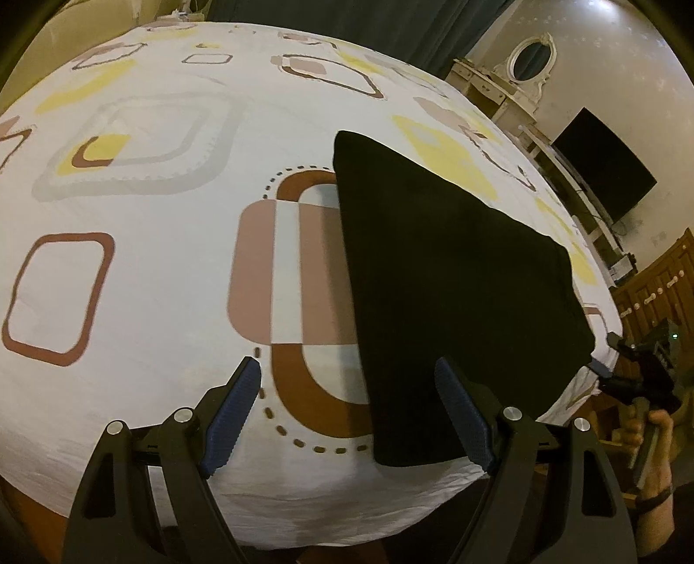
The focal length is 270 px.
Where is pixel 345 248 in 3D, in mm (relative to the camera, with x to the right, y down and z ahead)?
(-1, -23, 185)

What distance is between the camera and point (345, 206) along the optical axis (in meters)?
0.195

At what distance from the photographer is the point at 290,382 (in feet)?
0.457

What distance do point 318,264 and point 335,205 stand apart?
69mm

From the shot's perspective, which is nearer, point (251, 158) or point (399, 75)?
point (251, 158)

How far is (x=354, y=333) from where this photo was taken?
171 millimetres

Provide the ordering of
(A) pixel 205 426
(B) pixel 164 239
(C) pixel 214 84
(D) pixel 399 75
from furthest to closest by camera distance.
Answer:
(D) pixel 399 75 → (C) pixel 214 84 → (B) pixel 164 239 → (A) pixel 205 426

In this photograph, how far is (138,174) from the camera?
0.170 m

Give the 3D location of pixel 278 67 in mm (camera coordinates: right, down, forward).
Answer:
(-142, -449, 414)

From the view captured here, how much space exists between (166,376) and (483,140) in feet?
2.807

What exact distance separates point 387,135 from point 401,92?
39.0 cm

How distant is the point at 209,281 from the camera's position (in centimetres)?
15.1

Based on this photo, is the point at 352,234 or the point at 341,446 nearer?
the point at 341,446

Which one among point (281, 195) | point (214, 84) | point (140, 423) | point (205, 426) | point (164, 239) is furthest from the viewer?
point (214, 84)

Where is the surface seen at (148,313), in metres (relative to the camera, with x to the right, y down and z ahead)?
(-0.117, 0.018, 0.125)

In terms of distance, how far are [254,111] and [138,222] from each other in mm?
220

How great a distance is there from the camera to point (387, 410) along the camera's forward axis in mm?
133

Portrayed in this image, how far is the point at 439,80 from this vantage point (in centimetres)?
122.9

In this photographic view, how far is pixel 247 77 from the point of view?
34.0cm

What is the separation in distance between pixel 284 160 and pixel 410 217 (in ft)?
0.452

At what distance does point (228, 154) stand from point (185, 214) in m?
0.089

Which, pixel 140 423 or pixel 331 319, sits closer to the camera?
pixel 140 423

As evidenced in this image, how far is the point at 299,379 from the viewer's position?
0.142 m
